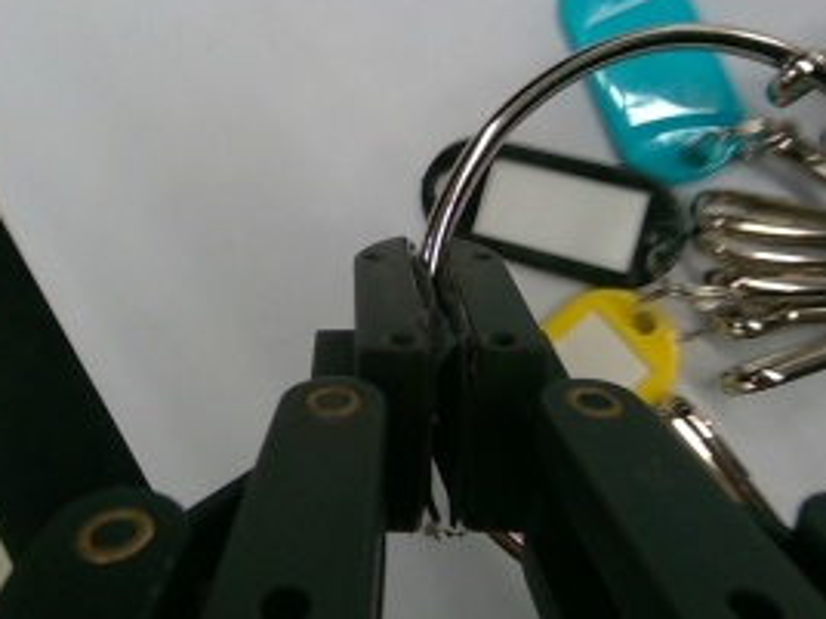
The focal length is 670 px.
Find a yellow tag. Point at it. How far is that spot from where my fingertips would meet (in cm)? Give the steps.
Where the fingertips would meet: pixel (418, 294), depth ≈ 11.2 cm
Yellow tag: pixel (608, 331), depth ≈ 11.8 cm
Ahead = object depth - fingertip depth = 11.8 - 11.2 = 0.6 cm
Right of the fingertips ≈ 3.4 cm
Down from the fingertips ≈ 0.7 cm
Straight-line distance = sqrt(ahead^2 + right^2 + down^2) = sqrt(0.6^2 + 3.4^2 + 0.7^2) = 3.5 cm
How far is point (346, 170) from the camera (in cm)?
13.9
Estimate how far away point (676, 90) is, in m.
0.118
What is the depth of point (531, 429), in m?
0.076
